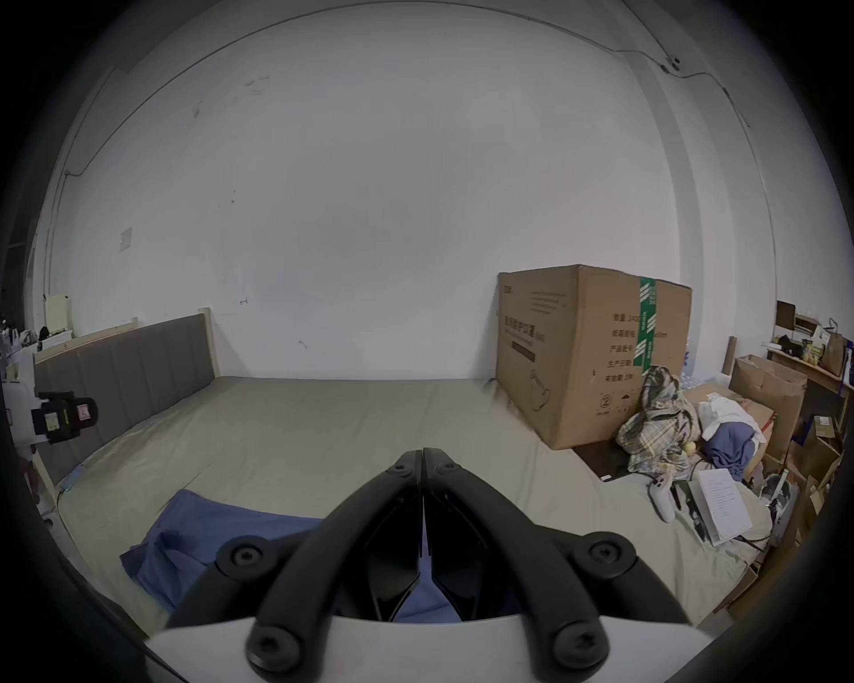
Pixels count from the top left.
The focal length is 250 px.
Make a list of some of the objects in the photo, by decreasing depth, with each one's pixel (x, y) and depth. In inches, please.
- large cardboard box: [577, 344]; 21.4 in
- black laptop: [609, 461]; 20.3 in

